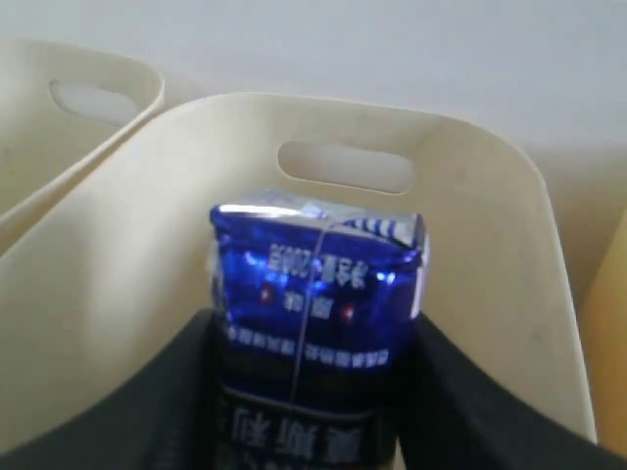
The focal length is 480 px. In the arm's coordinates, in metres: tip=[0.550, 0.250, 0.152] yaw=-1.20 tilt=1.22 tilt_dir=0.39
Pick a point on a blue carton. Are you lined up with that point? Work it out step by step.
Blue carton: pixel (313, 275)
Going straight down, the gripper lands at: (308, 342)
Gap right in the image ≈ 0.002 m
Gap up in the image ≈ -0.011 m (as if seen from straight overhead; perspective puts the point's pixel above the landing spot)
Image right, in the arm's axes = (cos(yaw), sin(yaw)) = (cos(-1.20), sin(-1.20)) = (0.362, -0.932)
Image up, in the arm's axes = (-sin(yaw), cos(yaw)) = (0.932, 0.362)
Move = gap right · image right + gap up · image up = 0.002 · (0.362, -0.932) + (-0.011) · (0.932, 0.362) = (-0.010, -0.006) m
New position = tip + move = (0.550, 0.250) + (-0.010, -0.006) = (0.540, 0.244) m
Length of the move = √((-0.010)² + (-0.006)²) = 0.012 m
Lined up (within 0.02 m)? 0.012 < 0.02, so yes
